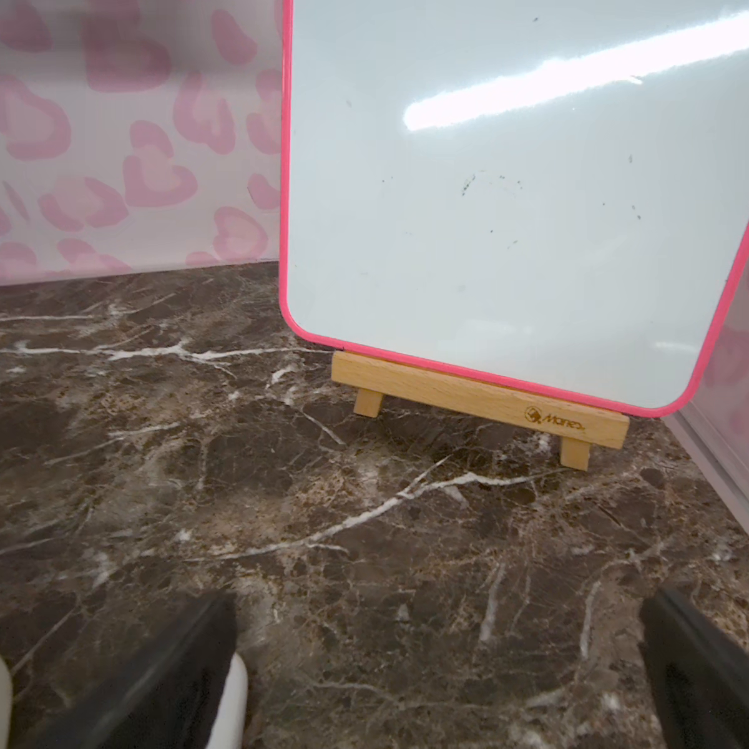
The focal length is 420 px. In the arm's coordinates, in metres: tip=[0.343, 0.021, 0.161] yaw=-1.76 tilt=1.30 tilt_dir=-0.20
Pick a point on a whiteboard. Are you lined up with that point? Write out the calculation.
Whiteboard: pixel (517, 194)
Spot straight below the gripper: (424, 745)
Error right in the image: about 0.048 m
Error up in the image: about 0.211 m
Image right, in the arm's axes = (cos(yaw), sin(yaw)) = (cos(-1.76), sin(-1.76)) = (-0.188, -0.982)
Image up, in the arm's axes = (-sin(yaw), cos(yaw)) = (0.982, -0.188)
Move = error right * image right + error up * image up = 0.048 * (-0.188, -0.982) + 0.211 * (0.982, -0.188) = (0.198, -0.087) m
Target = tip + move = (0.343, 0.021) + (0.198, -0.087) = (0.541, -0.066) m
Length of the move = sqrt(0.198^2 + (-0.087)^2) = 0.216 m
Lined up (within 0.02 m)? 0.216 >= 0.02, so no
